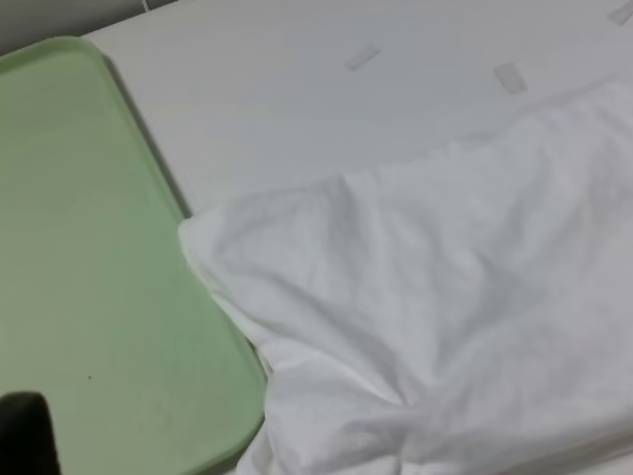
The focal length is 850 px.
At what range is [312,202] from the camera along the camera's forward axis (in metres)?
0.505

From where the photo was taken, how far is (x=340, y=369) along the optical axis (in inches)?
16.95

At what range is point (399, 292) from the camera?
0.467m

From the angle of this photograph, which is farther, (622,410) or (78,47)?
(78,47)

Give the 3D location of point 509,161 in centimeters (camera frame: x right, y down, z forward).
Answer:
(11.6, -4.6, 50.8)

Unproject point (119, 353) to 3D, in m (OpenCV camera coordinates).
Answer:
(-0.109, 0.064, 0.489)

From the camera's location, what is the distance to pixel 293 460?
0.396 meters

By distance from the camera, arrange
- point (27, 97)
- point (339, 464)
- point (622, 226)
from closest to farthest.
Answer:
1. point (339, 464)
2. point (622, 226)
3. point (27, 97)

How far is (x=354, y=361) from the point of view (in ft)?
1.402

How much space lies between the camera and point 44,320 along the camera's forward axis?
50.9 cm

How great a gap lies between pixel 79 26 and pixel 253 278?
1.052ft

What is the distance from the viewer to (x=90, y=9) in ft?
2.235

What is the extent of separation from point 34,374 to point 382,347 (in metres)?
0.195

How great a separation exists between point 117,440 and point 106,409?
0.020 m

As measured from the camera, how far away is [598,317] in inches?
18.10

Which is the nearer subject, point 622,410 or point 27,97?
point 622,410

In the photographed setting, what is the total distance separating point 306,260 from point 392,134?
12.5 centimetres

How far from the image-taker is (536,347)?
44.8cm

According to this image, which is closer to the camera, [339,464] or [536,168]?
[339,464]

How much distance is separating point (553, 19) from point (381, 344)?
0.299m

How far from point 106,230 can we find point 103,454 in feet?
0.490

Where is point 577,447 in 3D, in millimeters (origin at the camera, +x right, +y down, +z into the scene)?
(128, 103, 418)

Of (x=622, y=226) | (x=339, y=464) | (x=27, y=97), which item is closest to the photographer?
(x=339, y=464)
